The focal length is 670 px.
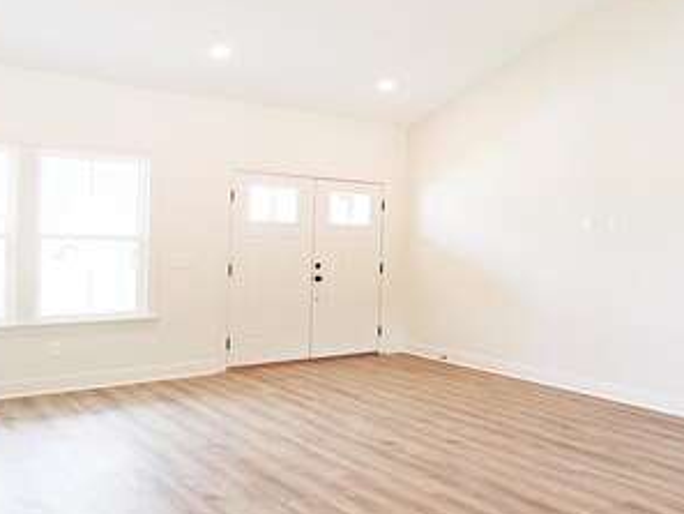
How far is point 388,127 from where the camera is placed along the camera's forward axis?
8.46 metres

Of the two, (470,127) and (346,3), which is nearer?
(346,3)

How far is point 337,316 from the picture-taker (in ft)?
26.8

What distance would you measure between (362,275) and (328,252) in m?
0.56

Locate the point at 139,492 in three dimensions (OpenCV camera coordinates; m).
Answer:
(-1.04, 1.26, 3.98)

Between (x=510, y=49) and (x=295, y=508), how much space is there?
16.1ft

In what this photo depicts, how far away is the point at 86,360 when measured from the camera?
22.2 feet

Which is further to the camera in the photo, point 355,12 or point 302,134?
point 302,134

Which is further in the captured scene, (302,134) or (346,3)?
(302,134)

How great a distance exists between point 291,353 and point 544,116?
3833 mm

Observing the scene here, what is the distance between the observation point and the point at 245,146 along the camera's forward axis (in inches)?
296

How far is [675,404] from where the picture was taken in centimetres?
514

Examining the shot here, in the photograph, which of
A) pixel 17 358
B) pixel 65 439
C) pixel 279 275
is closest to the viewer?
pixel 65 439

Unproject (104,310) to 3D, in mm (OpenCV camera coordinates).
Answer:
(-2116, 485, 6907)

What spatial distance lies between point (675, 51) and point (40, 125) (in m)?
5.51

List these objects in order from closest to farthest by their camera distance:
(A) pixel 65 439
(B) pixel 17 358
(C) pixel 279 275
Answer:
(A) pixel 65 439 → (B) pixel 17 358 → (C) pixel 279 275

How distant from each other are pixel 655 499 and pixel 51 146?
569 centimetres

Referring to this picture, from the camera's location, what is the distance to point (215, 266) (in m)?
7.35

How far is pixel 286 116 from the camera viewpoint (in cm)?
776

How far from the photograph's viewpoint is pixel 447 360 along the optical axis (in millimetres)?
7771

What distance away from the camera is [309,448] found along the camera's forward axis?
462cm

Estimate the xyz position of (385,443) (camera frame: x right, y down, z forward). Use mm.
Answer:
(328, 1271, 4661)

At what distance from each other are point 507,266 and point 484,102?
6.07 feet
